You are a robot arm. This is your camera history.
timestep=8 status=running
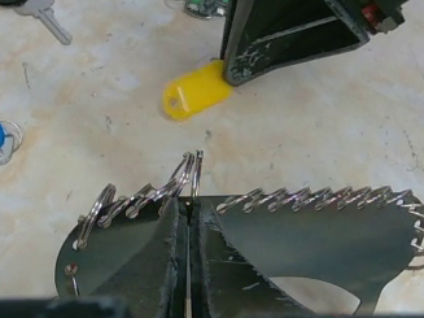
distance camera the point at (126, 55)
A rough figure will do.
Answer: From where the picture was taken, the point at (126, 55) is about 30cm away.
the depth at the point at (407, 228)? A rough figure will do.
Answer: The distance from the camera to the point at (407, 228) is 19cm.
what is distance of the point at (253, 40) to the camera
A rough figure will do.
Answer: In this image, the depth of the point at (253, 40) is roughly 25cm.
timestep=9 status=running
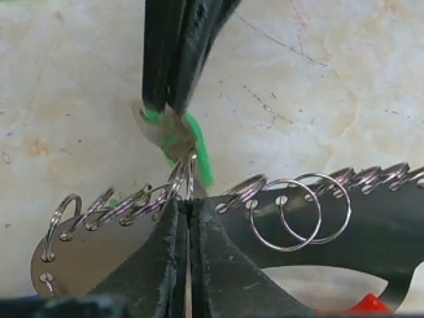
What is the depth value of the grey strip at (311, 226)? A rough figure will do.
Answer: The scene depth at the grey strip at (311, 226) is 17cm.
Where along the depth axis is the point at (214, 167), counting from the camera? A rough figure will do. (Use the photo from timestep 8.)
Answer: Seen from the camera, the point at (214, 167) lies at a depth of 27cm.
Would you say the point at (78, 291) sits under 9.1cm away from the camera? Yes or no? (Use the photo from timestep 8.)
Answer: No.
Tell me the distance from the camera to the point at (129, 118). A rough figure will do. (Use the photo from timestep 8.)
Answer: The picture puts the point at (129, 118) at a depth of 27cm.
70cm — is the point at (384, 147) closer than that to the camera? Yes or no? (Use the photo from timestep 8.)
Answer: Yes.
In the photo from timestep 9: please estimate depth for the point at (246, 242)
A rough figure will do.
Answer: The distance from the camera to the point at (246, 242) is 17cm.
